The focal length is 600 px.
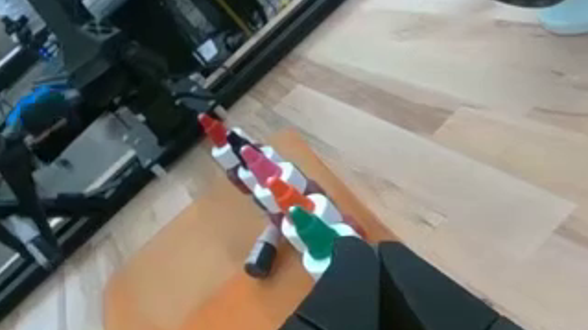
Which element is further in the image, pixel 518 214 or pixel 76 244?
pixel 76 244

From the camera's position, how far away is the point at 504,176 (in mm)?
370

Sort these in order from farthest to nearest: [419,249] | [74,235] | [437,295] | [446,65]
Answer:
[74,235] → [446,65] → [419,249] → [437,295]

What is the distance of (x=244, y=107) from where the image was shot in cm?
74.4

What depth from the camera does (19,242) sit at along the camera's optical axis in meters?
0.509

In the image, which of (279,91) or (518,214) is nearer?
(518,214)

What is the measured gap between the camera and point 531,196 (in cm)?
34.3

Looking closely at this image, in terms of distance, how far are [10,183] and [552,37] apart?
0.441 metres

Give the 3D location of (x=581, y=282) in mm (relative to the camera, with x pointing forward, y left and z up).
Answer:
(284, -139, -57)

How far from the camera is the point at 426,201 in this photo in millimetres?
401

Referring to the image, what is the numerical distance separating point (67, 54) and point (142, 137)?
0.163 meters

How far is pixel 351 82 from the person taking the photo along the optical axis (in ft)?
1.984

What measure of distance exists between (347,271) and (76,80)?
646 mm

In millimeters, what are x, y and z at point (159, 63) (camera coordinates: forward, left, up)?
(736, 163, 123)

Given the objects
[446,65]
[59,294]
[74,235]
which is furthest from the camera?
[74,235]

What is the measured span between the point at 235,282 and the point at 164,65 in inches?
14.26

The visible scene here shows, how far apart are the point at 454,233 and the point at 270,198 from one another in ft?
0.384

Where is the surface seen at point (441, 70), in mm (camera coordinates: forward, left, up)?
(508, -127, 80)

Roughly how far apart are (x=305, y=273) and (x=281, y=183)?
0.481 ft

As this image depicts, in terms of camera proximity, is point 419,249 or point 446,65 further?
point 446,65

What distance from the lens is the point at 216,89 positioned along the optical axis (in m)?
0.807

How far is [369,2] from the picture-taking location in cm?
72.7

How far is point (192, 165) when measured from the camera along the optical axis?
2.350 feet
